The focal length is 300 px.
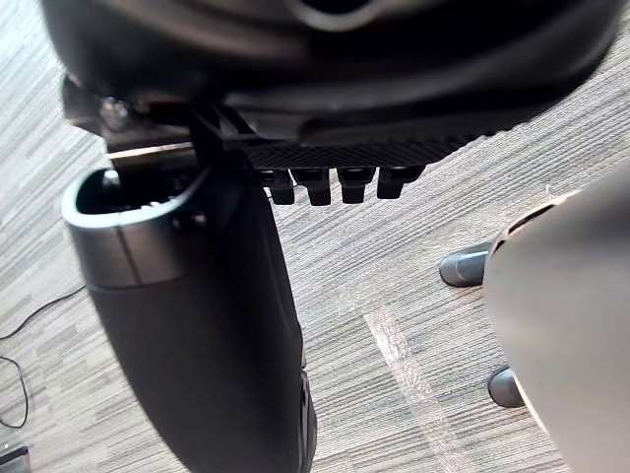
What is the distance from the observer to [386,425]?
54.4cm

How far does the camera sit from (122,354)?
0.048 meters

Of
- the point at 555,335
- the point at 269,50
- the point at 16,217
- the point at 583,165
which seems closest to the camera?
the point at 269,50

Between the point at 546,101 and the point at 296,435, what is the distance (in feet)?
0.293

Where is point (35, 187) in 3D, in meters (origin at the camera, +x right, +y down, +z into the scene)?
(-0.912, -0.166, 0.915)

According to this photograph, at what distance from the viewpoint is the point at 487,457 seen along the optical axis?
48.6cm

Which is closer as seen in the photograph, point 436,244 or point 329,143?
point 329,143

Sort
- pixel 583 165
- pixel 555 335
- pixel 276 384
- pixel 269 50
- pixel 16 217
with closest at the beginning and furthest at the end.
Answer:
pixel 269 50 < pixel 276 384 < pixel 555 335 < pixel 583 165 < pixel 16 217

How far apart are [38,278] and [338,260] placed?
958 mm

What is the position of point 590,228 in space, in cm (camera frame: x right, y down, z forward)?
(12.4, -0.6, 13.6)

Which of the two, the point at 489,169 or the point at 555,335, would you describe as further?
the point at 489,169

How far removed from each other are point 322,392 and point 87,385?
698 mm

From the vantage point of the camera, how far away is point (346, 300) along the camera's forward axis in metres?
0.575

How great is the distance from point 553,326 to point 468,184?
1.327ft

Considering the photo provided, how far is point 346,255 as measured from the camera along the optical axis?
1.896 feet

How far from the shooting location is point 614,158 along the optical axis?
44.0 centimetres

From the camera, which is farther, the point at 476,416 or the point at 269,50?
the point at 476,416

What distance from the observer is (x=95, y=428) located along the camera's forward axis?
0.790 meters

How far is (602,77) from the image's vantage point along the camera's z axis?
449 mm

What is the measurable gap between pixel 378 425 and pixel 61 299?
938 mm

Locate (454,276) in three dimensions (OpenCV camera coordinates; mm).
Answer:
(222, 61, 501)

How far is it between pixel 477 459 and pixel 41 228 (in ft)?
4.150

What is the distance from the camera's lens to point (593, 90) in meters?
0.453
